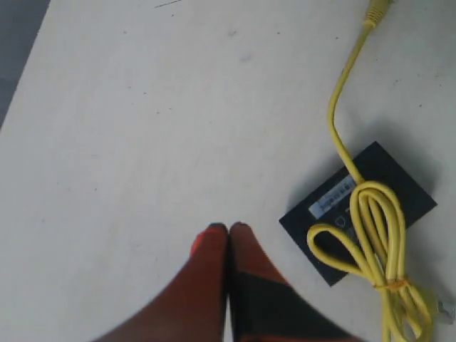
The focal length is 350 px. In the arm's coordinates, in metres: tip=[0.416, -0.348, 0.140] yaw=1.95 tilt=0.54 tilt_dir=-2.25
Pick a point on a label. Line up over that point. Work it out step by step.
Label: pixel (344, 188)
Where the gripper would land: (281, 220)
Error right in the picture ≈ 0.042 m
Error up in the picture ≈ 0.021 m
Picture right, in the arm's axes = (cos(yaw), sin(yaw)) = (cos(1.95), sin(1.95)) = (-0.370, 0.929)
Picture up, in the arm's axes = (-sin(yaw), cos(yaw)) = (-0.929, -0.370)
Move = error right × picture right + error up × picture up = 0.042 × (-0.370, 0.929) + 0.021 × (-0.929, -0.370) = (-0.035, 0.031) m
Goal = tip + move = (0.416, -0.348) + (-0.035, 0.031) = (0.381, -0.317) m
Distance to move = √((-0.035)² + 0.031²) = 0.047 m
Lined up already (within 0.02 m)? 0.047 ≥ 0.02, so no
